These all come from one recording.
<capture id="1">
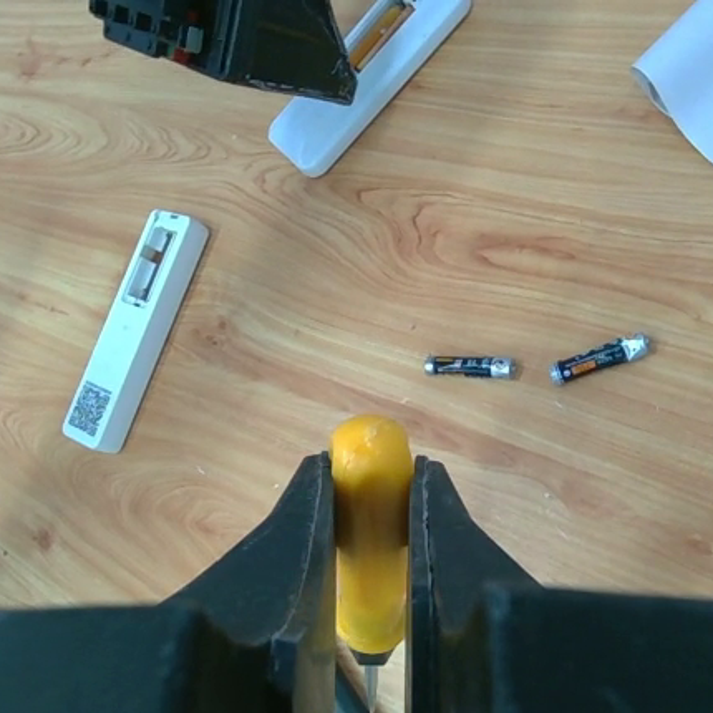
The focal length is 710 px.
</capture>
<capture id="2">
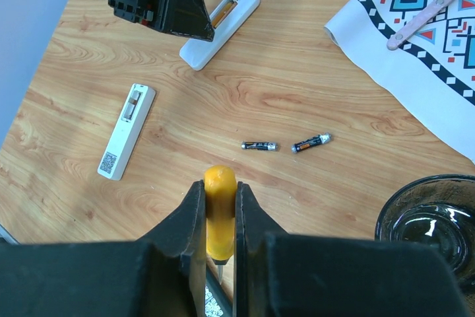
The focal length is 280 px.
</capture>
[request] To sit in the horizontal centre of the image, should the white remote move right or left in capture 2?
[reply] Right.
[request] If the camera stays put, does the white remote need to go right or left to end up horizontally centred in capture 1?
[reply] Right.
